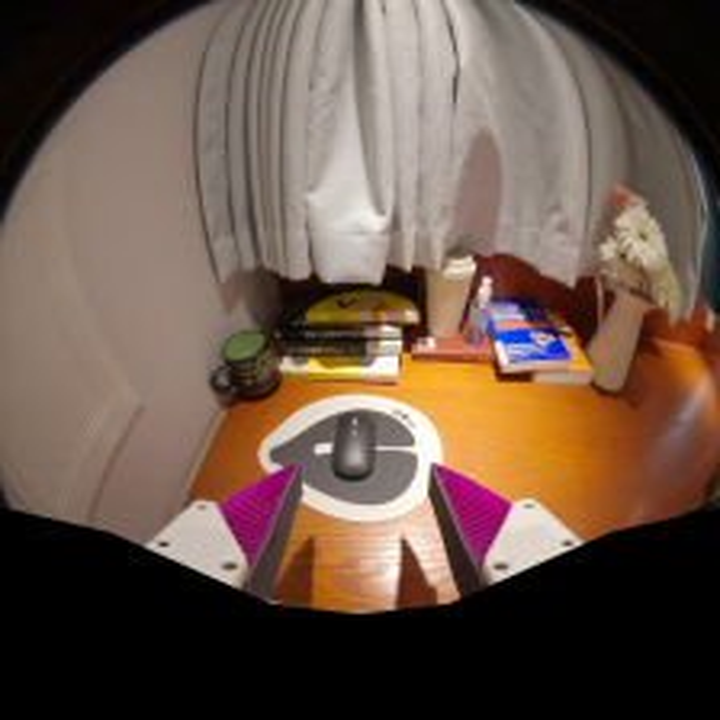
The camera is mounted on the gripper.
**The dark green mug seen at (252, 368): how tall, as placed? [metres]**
0.100m

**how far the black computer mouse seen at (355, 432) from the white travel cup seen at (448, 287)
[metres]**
0.282m

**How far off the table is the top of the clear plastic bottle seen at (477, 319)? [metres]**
0.154m

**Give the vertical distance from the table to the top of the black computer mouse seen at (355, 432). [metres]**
0.032m

